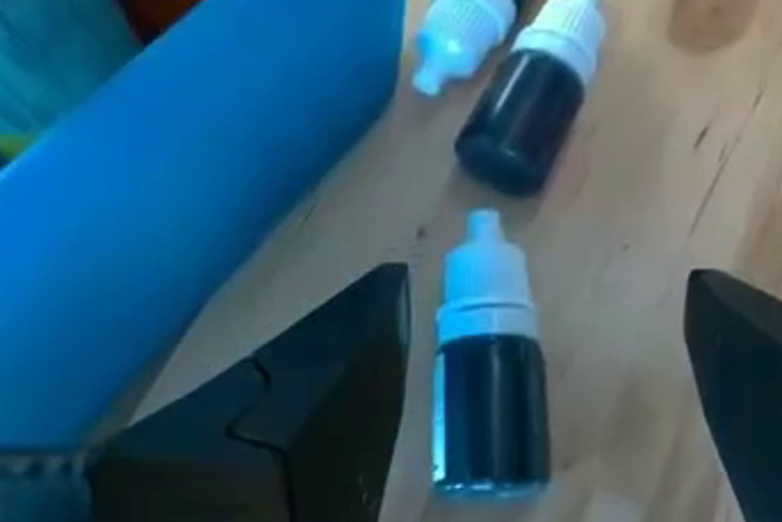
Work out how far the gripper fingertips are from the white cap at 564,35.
5.9 cm in a straight line.

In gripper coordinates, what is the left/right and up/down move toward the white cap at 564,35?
Go 0.3 cm to the right and 3.2 cm up.

